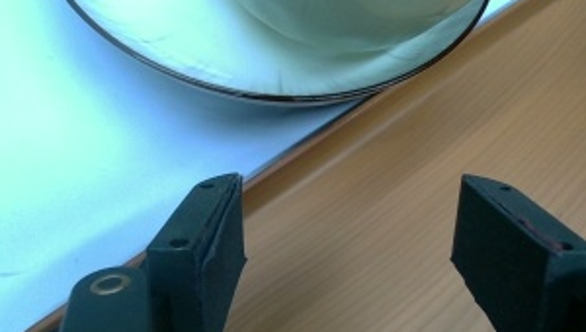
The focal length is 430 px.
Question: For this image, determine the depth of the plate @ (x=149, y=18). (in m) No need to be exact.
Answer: ~0.17 metres.

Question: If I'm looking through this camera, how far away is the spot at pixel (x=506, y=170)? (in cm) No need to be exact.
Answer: ~17 centimetres.

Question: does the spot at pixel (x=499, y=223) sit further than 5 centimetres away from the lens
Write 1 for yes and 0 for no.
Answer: 1

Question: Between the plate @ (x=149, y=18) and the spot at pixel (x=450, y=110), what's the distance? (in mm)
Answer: ~127 millimetres.

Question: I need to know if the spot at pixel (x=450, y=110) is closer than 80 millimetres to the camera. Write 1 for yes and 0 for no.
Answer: 0

